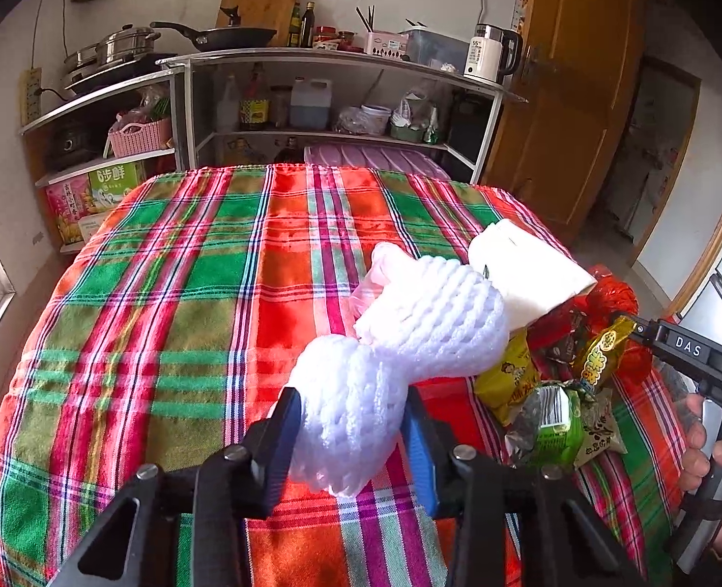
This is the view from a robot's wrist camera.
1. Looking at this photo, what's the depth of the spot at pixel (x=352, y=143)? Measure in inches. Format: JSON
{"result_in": 45.1}
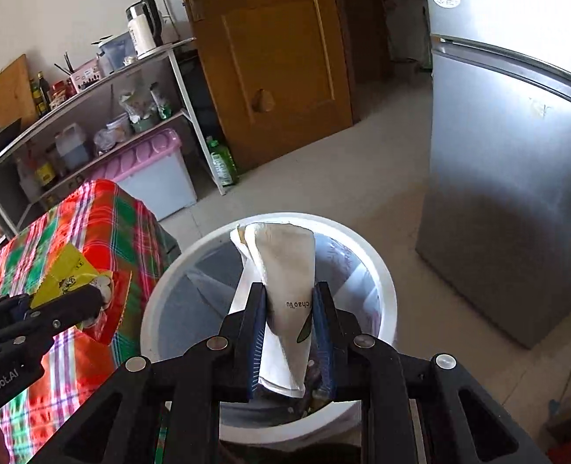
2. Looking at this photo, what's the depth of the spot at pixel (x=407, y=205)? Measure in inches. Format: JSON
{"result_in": 37.5}
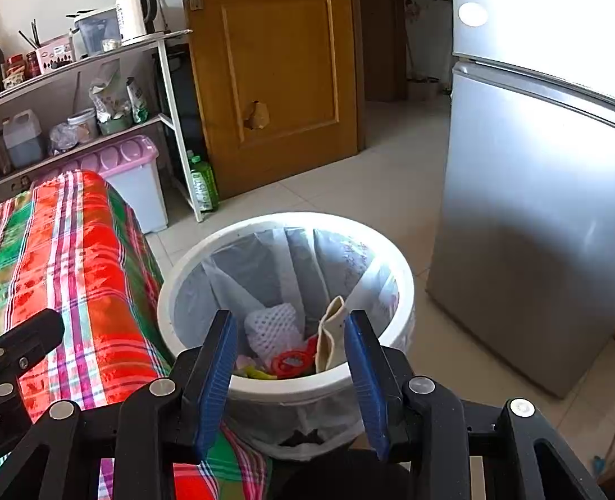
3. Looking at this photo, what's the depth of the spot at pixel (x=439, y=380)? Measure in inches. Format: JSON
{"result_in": 27.5}
